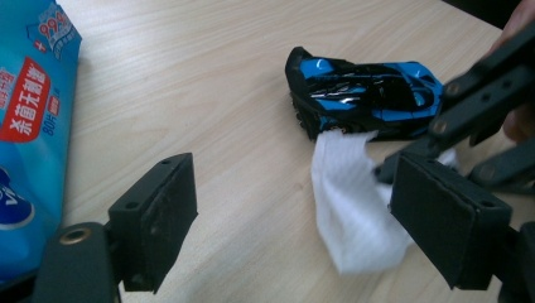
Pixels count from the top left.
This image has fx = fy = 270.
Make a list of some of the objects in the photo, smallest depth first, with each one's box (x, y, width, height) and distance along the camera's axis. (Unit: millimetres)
- blue wipes package: [0, 0, 82, 282], 163 mm
- blue black toy car: [285, 47, 157, 93], 191 mm

